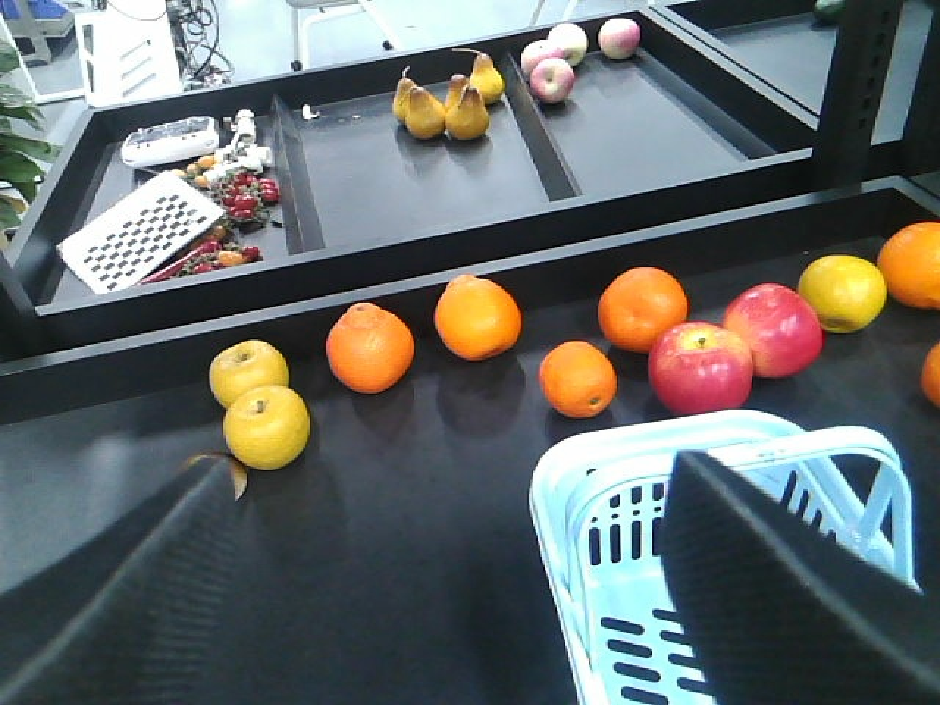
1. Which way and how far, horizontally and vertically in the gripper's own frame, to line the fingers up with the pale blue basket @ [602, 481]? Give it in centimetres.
right by 8.0 centimeters / down by 14.2 centimeters
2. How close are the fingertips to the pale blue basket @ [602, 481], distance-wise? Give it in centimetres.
27.1 centimeters
